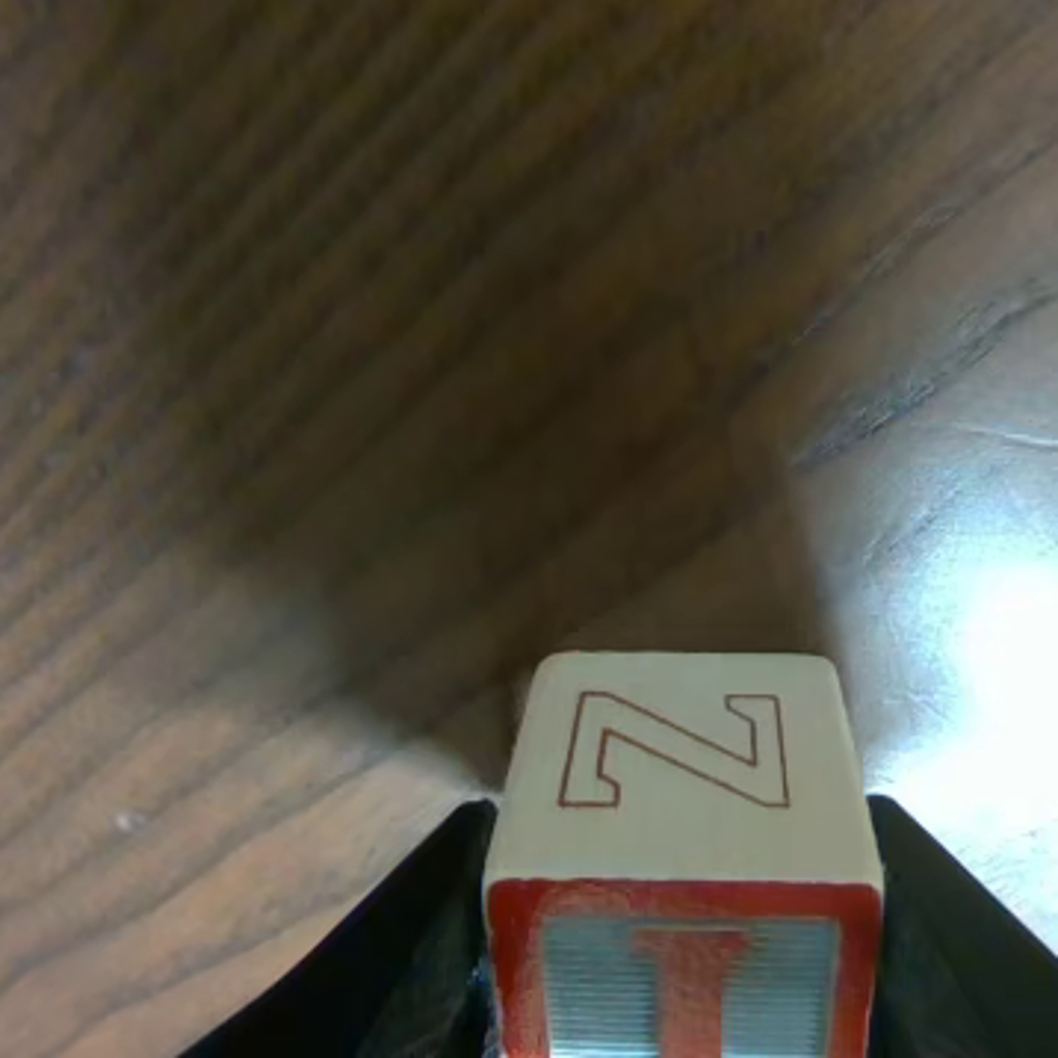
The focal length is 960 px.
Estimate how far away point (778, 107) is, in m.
0.076
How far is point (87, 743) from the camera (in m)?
0.105
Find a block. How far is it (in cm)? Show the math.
Location: (684, 876)
Endpoints: (489, 855), (876, 855)
Size in the image = 876 − 489 = 387 px
Physical size ≈ 3.0 cm
Depth = focal length × physical size / size in the image = 960 × 3.0 / 387 = 7.4 cm
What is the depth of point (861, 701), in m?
0.099
